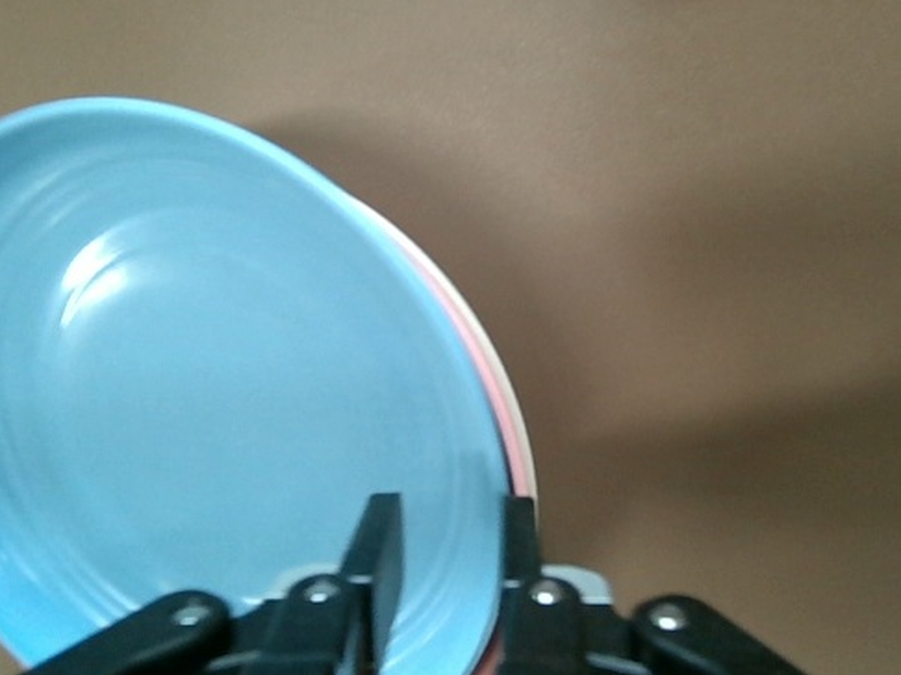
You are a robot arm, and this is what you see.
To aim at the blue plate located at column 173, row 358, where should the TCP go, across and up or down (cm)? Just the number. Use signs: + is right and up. [-8.9, 2.9]
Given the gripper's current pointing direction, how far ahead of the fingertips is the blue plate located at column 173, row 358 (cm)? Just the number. 6.0
